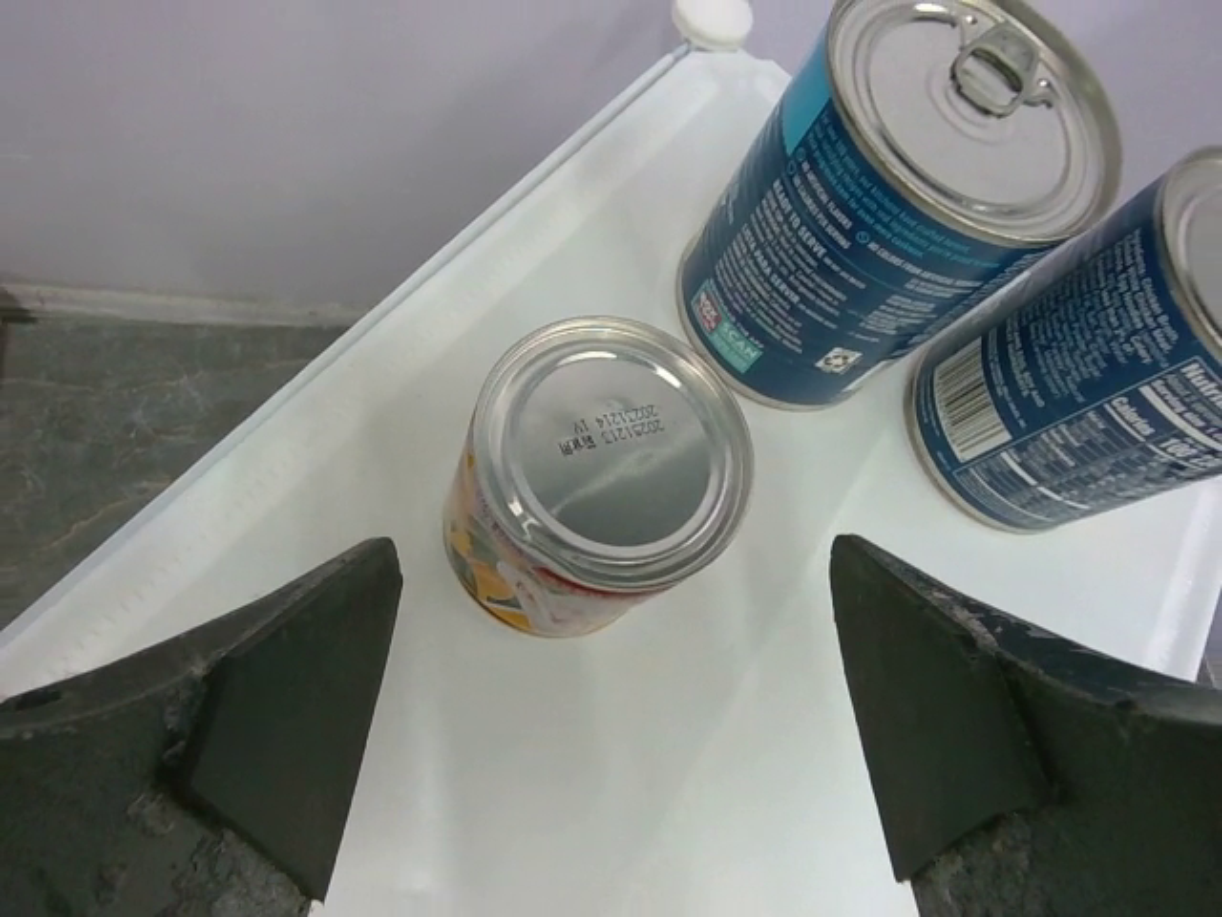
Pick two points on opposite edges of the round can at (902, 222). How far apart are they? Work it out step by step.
Real size ~ 7.7 cm
Endpoints: (798, 74), (965, 311)
Apparent size = sqrt((965 - 798)**2 + (311 - 74)**2) = 290 px
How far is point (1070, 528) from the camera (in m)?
0.285
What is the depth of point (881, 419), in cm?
27.9
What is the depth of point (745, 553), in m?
0.244
